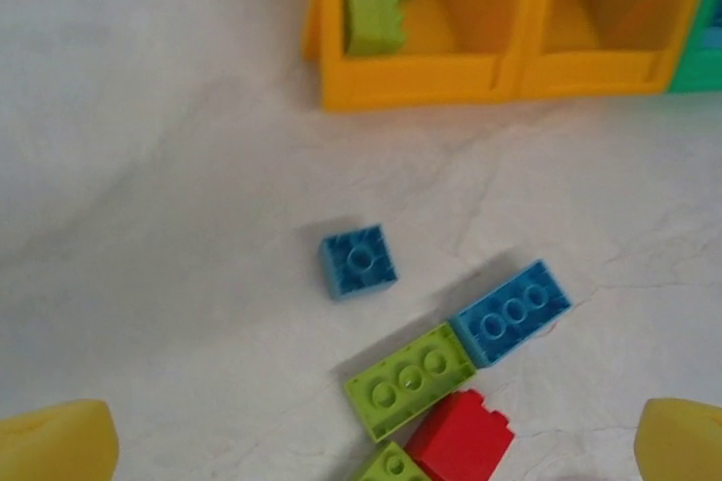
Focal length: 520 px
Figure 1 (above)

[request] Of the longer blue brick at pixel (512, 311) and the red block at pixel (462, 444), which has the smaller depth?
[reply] the red block
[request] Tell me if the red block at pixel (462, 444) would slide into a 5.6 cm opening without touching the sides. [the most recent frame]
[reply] yes
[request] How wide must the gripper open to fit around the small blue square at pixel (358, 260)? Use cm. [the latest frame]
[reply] about 4 cm
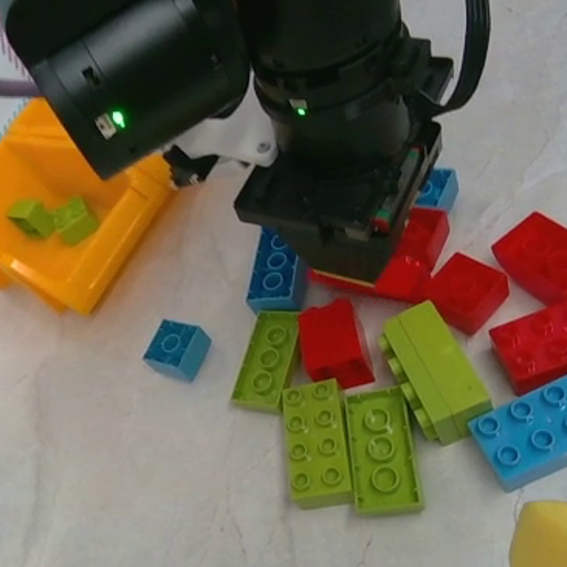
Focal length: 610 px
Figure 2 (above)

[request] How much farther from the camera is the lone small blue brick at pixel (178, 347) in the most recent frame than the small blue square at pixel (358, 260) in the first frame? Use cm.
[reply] 12 cm
